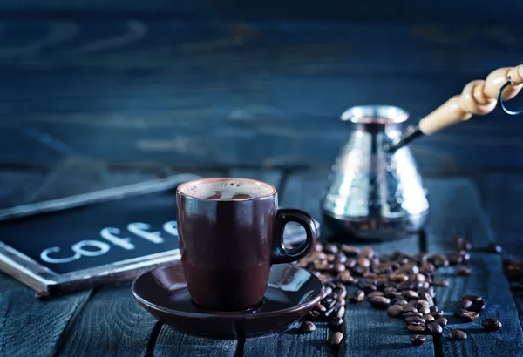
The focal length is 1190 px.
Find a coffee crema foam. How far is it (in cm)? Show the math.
Location: (227, 189)
Edges: (182, 190), (273, 190)
Size in pixels = 273 - 182 = 91 px
Physical size ≈ 5.9 cm
Depth = focal length × physical size / size in pixels = 1190 × 5.9 / 91 = 77.2 cm
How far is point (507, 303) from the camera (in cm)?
81.9
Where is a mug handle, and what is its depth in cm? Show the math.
Location: (279, 235)
Edges: (281, 263), (301, 211)
Size in pixels = √((301 - 281)² + (263 - 211)²) = 56 px
Physical size ≈ 3.6 cm
Depth = focal length × physical size / size in pixels = 1190 × 3.6 / 56 = 76.5 cm
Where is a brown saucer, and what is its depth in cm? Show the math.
Location: (228, 324)
Edges: (138, 301), (317, 301)
Size in pixels = 317 - 138 = 179 px
Physical size ≈ 11.4 cm
Depth = focal length × physical size / size in pixels = 1190 × 11.4 / 179 = 75.8 cm
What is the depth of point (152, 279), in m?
0.79
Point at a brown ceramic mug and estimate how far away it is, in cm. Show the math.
Location: (234, 240)
Edges: (221, 310), (244, 179)
Size in pixels = √((244 - 221)² + (310 - 179)²) = 133 px
Physical size ≈ 8.3 cm
Depth = focal length × physical size / size in pixels = 1190 × 8.3 / 133 = 74.3 cm
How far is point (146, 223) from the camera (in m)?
0.99
